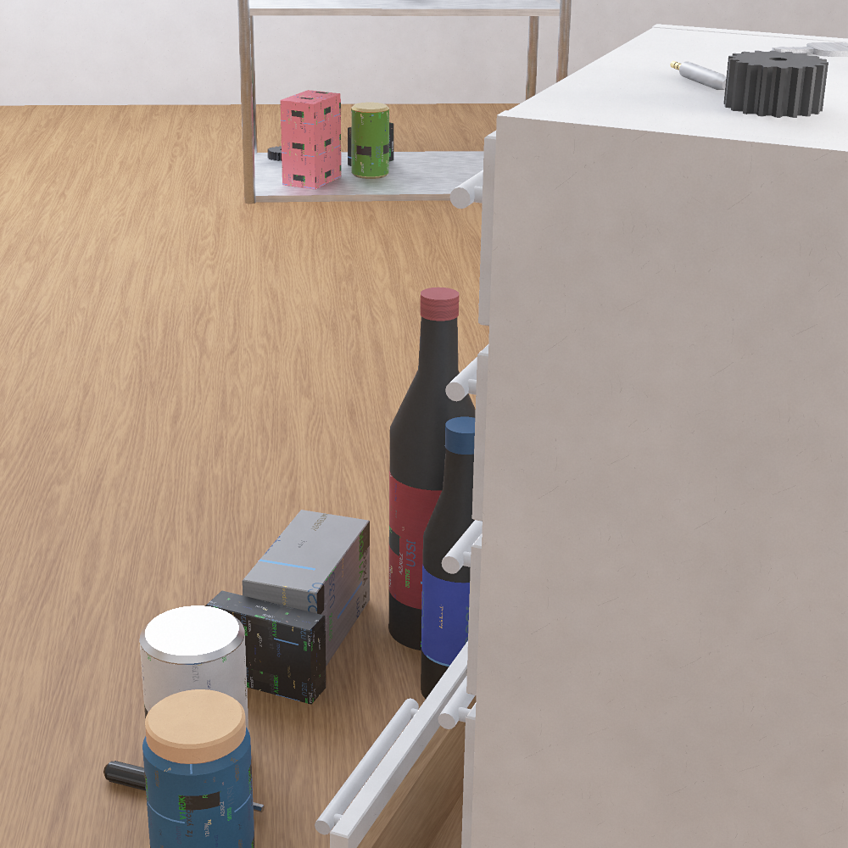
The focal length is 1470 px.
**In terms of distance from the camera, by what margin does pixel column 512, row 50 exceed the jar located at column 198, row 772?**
227.2 cm

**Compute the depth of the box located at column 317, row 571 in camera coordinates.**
118.1 cm

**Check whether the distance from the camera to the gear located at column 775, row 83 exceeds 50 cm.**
yes

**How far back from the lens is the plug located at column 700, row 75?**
70.5 cm

